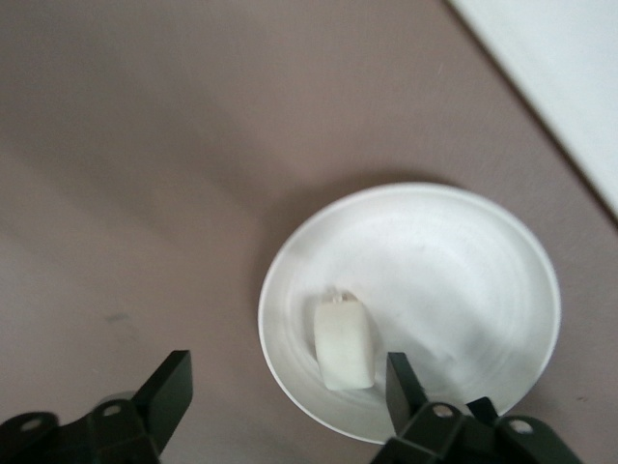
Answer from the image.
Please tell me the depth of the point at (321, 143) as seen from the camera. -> about 24.4 centimeters
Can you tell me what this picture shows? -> Seen from above, a white plate holds a small, off-white, block-like object, with two black gripper fingers at the bottom of the view and a white edge in the top right corner.
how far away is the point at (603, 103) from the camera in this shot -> about 21.8 centimeters
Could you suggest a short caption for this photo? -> A robot gripper reaches toward a small white object on a round white plate.
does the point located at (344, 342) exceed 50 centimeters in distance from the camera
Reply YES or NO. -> NO
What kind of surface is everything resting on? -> It's a plain, brownish-grey flat surface.
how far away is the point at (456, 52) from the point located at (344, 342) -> about 19.7 centimeters
